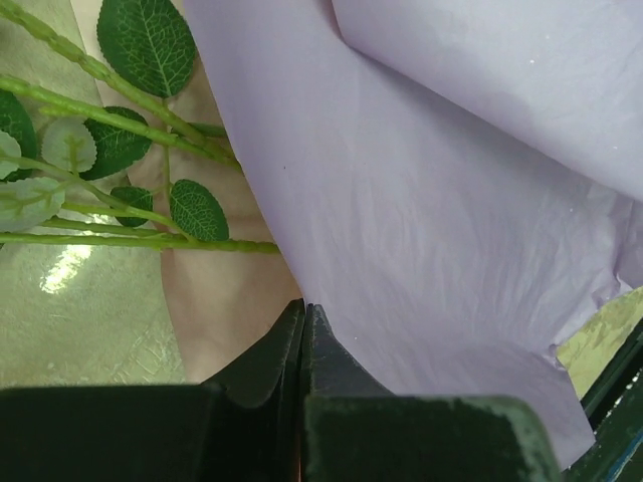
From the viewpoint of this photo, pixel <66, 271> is 17.8cm away.
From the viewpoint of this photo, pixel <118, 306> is 19.0cm away.
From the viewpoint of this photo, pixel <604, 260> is 27.9cm away.
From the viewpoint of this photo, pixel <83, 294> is 18.3cm away.
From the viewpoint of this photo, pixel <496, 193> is 23.3cm away.
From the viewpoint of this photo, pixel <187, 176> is 17.5cm away.
